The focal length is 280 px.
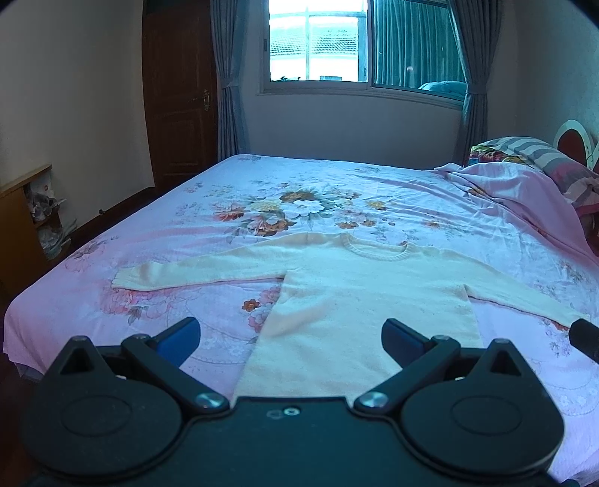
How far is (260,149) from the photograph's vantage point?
7.270 ft

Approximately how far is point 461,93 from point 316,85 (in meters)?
1.21

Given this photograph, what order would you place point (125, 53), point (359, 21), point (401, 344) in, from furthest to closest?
point (125, 53), point (359, 21), point (401, 344)

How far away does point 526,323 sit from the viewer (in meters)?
0.40

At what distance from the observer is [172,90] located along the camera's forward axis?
2111 mm

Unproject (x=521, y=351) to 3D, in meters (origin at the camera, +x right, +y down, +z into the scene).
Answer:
(0.408, 0.173, 0.350)

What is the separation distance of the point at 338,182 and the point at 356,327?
78.0cm

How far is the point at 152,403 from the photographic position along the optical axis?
0.05 meters

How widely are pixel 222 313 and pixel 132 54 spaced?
9.570 feet

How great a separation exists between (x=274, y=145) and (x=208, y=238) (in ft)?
5.53

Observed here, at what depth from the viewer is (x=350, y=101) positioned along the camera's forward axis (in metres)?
1.87

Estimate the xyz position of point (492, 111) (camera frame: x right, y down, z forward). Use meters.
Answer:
(1.545, -1.101, 1.526)

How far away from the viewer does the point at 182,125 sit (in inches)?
88.90

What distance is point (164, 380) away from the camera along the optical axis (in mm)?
66

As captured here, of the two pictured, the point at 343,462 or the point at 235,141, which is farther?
the point at 235,141

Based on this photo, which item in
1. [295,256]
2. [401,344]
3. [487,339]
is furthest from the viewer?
[295,256]

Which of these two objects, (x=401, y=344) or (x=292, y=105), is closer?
(x=401, y=344)

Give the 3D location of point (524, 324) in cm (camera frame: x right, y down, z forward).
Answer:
(46.1, 14.1, 39.8)

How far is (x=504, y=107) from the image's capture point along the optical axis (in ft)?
4.84

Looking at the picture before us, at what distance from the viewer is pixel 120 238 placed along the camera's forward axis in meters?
0.71

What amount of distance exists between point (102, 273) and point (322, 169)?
1.04 meters

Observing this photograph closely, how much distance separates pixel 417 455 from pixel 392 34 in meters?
2.62

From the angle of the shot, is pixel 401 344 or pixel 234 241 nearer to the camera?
pixel 401 344
